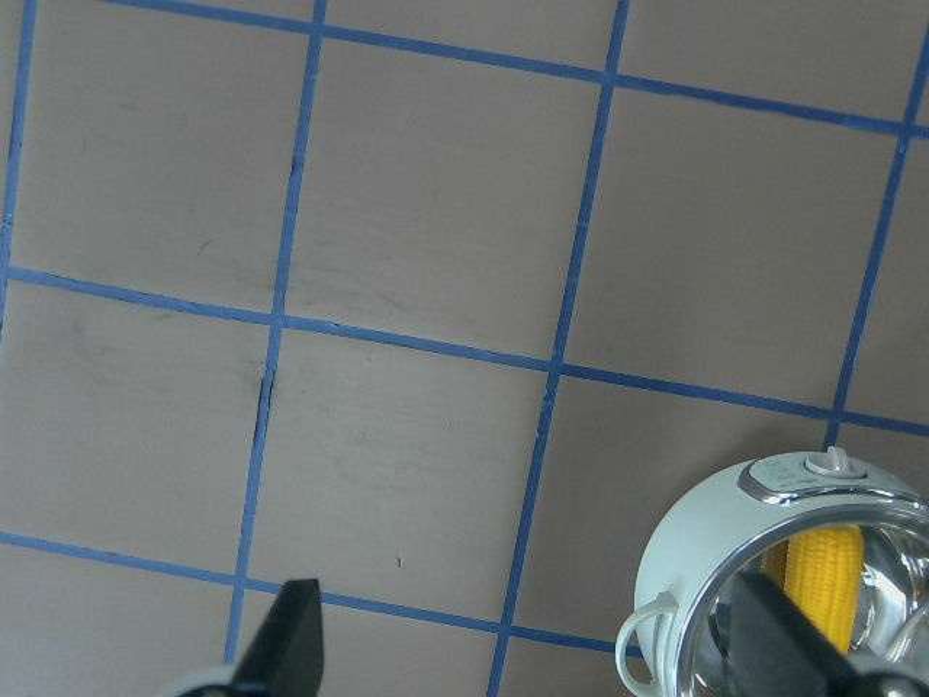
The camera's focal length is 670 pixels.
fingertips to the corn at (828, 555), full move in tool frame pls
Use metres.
0.25 m to the right, then 0.12 m down, then 0.31 m forward
